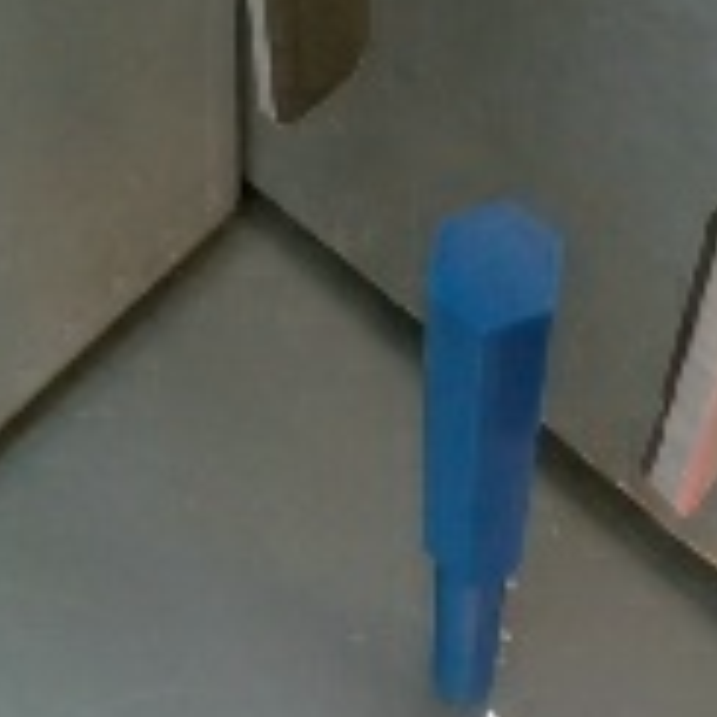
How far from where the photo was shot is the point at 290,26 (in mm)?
162

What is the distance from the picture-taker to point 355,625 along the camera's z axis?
0.740ft

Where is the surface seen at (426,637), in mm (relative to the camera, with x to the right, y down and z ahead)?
(17, 51, 223)

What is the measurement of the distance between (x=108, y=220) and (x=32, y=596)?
0.278 ft

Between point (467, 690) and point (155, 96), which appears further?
point (155, 96)

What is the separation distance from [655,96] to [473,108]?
5.1cm

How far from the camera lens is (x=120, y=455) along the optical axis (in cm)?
25.6

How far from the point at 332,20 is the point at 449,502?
0.223 feet

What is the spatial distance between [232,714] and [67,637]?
45mm

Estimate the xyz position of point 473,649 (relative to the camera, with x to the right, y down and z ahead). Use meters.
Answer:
(0.025, 0.048, 0.197)

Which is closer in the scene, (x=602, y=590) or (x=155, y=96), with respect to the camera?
(x=602, y=590)

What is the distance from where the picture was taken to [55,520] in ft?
0.805

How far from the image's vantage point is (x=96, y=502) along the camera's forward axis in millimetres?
248

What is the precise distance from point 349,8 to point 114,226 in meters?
0.128

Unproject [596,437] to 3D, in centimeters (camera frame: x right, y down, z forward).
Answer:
(6.2, 1.6, 23.6)

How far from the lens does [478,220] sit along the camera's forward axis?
14.7cm

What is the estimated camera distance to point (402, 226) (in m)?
0.270

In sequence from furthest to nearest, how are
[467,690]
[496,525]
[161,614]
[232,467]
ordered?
[232,467] → [161,614] → [467,690] → [496,525]

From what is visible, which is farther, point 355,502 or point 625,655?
point 355,502

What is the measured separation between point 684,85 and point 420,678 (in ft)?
0.424

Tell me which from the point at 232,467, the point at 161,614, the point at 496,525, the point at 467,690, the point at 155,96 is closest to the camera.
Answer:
the point at 496,525

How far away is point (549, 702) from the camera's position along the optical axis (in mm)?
212

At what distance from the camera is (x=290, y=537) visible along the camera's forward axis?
24.0 cm
